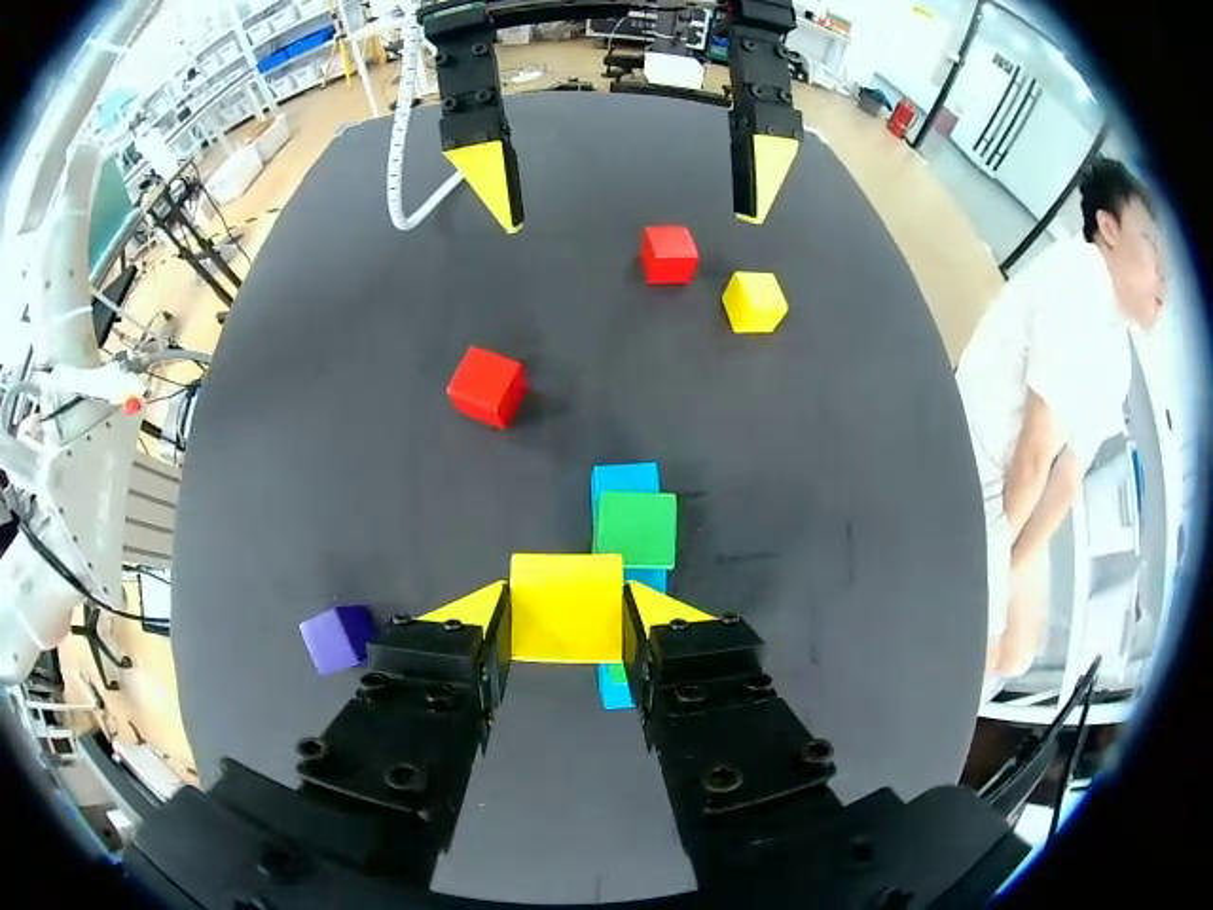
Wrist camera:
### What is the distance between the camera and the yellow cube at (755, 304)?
Close to 22.2 cm.

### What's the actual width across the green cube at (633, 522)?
Just about 3.1 cm.

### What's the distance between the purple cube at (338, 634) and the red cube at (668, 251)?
They're about 28.9 cm apart.

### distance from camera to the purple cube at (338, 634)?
Depth: 15.3 cm.

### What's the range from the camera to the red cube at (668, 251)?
Maybe 23.3 cm.

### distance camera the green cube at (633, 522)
Depth: 14.9 cm.

